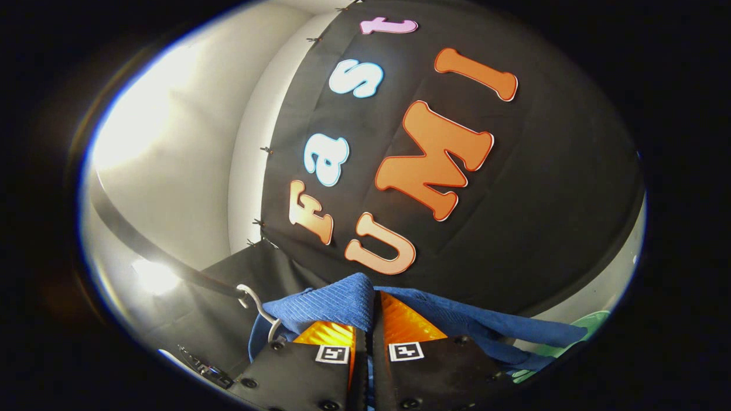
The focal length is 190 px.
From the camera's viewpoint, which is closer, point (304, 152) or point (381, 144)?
point (381, 144)

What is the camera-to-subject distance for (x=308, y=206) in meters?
0.91

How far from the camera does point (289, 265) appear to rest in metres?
1.02

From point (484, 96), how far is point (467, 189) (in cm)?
38.7

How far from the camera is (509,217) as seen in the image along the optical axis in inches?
21.54

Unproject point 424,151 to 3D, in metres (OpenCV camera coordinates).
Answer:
(0.204, -0.210, 0.601)

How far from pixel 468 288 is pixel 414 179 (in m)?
0.62

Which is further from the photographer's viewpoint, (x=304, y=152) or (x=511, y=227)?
(x=304, y=152)

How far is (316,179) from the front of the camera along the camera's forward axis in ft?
2.77

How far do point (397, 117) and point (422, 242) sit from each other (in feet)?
1.80

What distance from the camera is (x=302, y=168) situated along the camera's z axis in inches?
33.88

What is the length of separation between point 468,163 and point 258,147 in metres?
1.15

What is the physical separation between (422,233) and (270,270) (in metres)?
0.93

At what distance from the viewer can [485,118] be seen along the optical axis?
0.47 metres

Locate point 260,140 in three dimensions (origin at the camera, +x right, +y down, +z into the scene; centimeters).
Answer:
(-64.9, -46.9, 98.1)

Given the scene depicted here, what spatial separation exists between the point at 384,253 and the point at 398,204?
0.27m

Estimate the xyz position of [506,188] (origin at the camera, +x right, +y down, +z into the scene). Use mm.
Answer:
(494, -71, 522)

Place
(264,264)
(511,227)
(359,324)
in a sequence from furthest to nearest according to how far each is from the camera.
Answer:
(264,264) > (511,227) > (359,324)

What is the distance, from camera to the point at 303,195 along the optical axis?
2.969 feet

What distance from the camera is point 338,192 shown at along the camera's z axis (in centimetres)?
80.8

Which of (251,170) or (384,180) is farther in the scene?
(251,170)

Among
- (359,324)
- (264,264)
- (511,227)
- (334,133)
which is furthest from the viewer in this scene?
(264,264)

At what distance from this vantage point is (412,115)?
570 mm
